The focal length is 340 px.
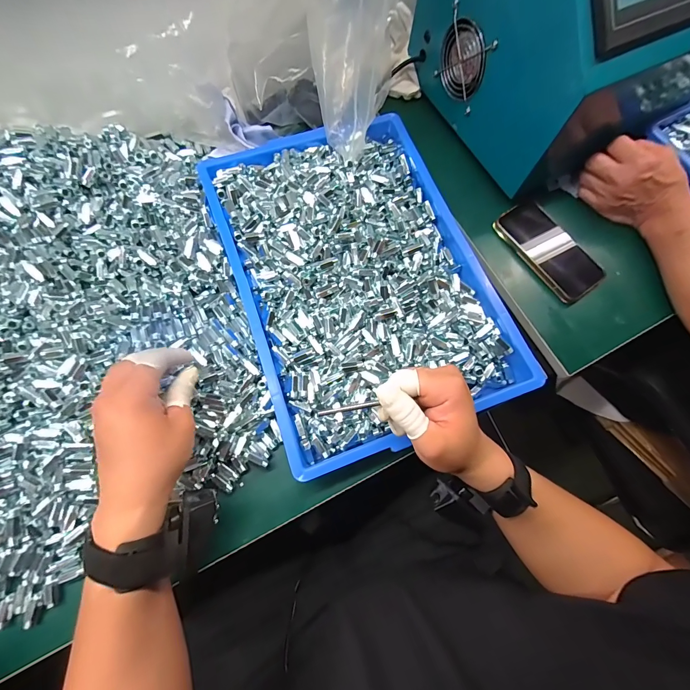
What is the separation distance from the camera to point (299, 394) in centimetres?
38.1

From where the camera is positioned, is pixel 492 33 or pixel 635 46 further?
pixel 492 33

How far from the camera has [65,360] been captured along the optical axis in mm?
381

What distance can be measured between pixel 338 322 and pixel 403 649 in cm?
30.0

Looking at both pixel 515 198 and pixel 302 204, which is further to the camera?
pixel 515 198

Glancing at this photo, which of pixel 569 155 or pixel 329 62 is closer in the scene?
pixel 329 62

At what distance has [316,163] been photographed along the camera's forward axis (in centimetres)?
46.7

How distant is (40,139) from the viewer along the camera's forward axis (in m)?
0.437

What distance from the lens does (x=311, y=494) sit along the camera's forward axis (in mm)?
381

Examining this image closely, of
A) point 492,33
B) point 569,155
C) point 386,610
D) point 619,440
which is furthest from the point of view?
point 619,440

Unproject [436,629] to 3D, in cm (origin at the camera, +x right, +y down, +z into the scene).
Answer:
(7.6, 23.6, 28.5)

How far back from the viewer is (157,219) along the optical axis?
1.432 feet

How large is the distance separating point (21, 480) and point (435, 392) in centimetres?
40.5

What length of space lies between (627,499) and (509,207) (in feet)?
2.296

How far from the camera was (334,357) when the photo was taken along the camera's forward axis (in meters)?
0.393

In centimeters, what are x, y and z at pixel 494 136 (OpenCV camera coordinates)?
(20.5, -28.7, 47.3)

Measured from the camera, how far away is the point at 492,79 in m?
0.437

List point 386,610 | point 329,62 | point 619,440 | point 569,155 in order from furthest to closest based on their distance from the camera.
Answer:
1. point 619,440
2. point 569,155
3. point 329,62
4. point 386,610

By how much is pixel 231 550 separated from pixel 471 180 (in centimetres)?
56.7

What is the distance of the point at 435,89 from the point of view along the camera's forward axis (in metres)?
0.525

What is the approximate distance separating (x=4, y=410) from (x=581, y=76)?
68.7cm

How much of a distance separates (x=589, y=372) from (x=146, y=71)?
2.924ft

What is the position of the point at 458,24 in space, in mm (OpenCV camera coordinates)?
(144, -408, 438)
